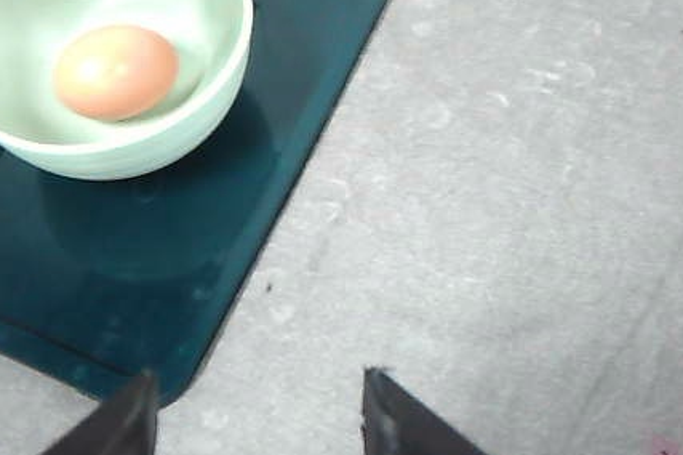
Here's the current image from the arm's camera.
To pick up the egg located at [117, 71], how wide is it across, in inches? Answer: Close to 2.4 in.
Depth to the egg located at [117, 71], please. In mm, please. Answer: 330 mm from the camera.
